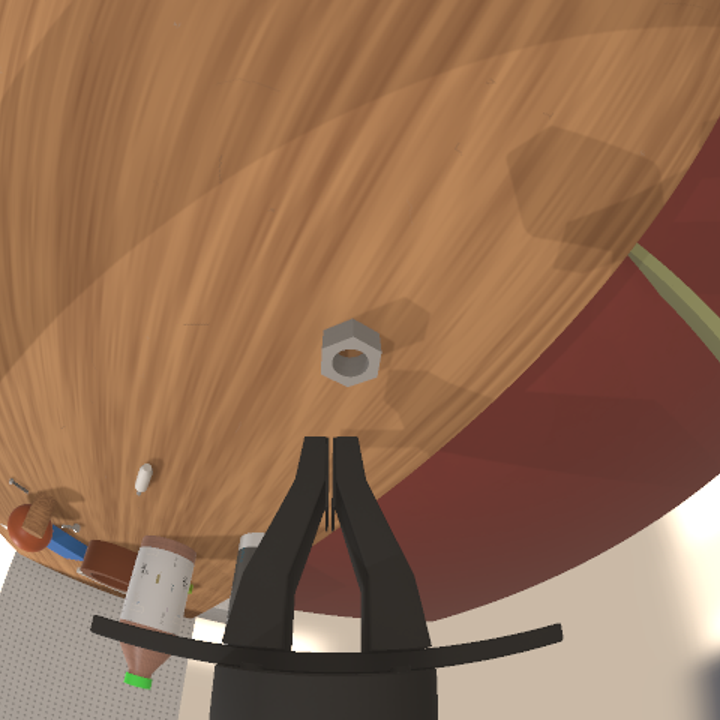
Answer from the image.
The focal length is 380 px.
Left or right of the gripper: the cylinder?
left
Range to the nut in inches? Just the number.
6.9
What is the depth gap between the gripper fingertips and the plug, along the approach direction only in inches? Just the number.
2.0
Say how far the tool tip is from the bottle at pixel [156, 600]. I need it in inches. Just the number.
13.4
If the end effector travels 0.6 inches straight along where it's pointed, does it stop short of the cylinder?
Yes
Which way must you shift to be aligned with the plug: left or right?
left
